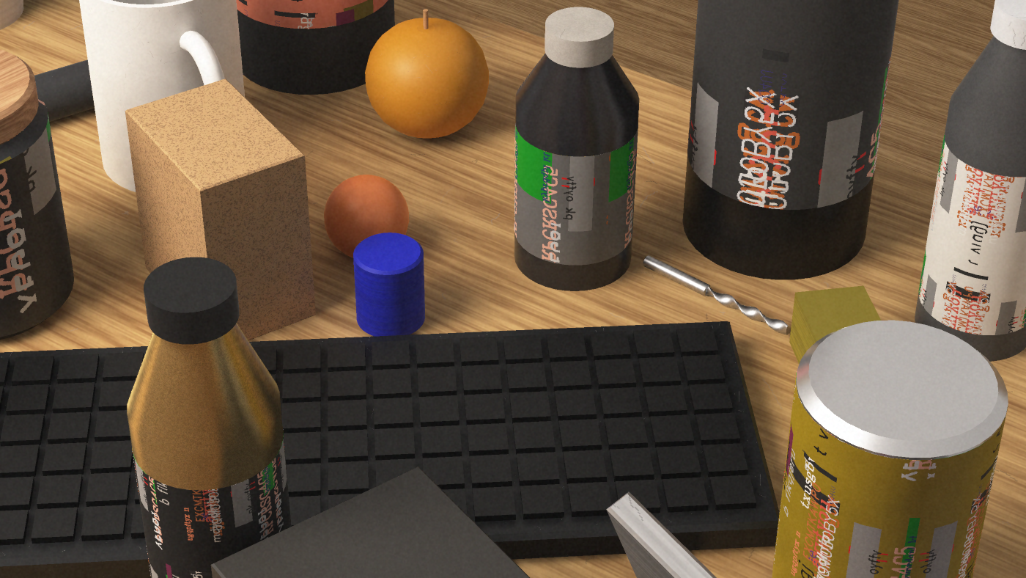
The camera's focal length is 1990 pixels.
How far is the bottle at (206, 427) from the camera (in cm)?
70.3
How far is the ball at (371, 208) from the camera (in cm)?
92.4
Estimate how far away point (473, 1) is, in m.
2.811
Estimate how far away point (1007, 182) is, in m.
0.823
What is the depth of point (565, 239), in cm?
90.2
